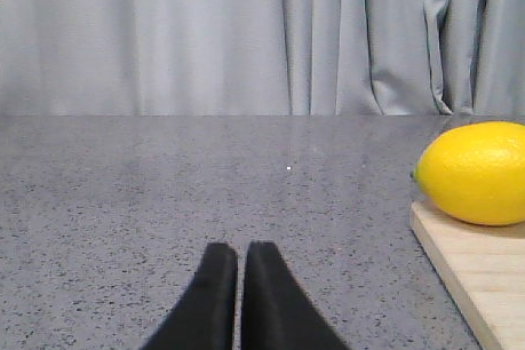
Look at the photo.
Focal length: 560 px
### Which way, and how far, should the hand shift sideways to be centered on the lemon?
153 mm right.

### How far is the lemon beyond where the jaws currently end, along the gripper axis?
205 mm.

